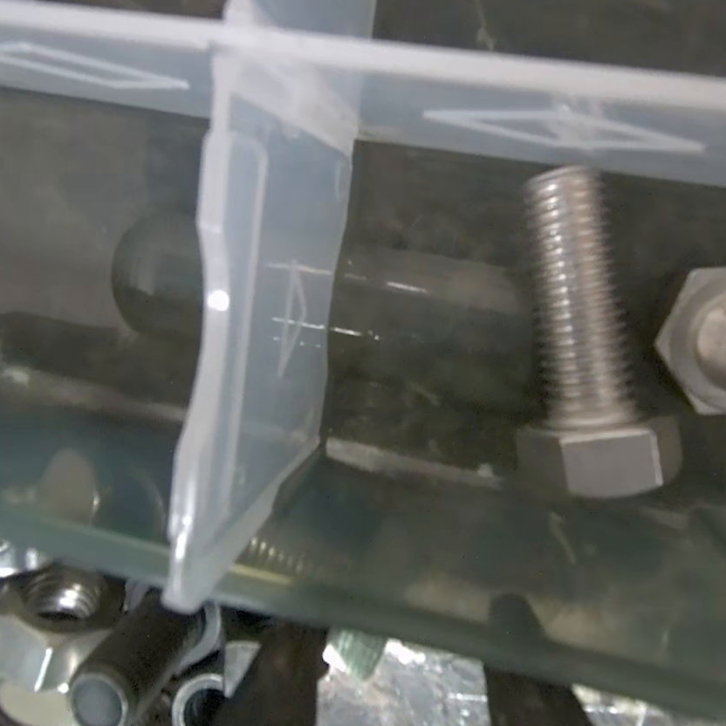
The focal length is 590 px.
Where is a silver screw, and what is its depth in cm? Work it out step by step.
Location: (580, 325)
Opposite edges: (536, 305), (613, 292)
Apparent span = √((613 - 536)² + (305 - 292)²) = 78 px
Real span ≈ 1.3 cm
Depth = focal length × real span / apparent span = 590 × 1.3 / 78 = 9.8 cm
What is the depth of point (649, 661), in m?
0.072
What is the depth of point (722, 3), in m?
0.106
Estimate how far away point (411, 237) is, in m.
0.117
